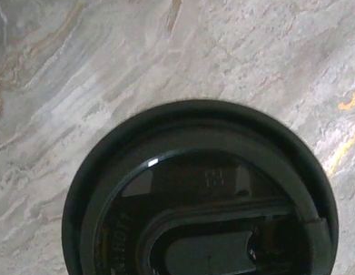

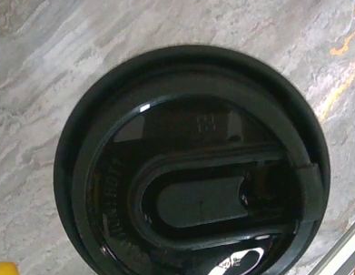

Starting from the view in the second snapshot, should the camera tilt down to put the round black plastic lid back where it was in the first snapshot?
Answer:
no
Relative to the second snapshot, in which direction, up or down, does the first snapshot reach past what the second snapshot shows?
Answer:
up
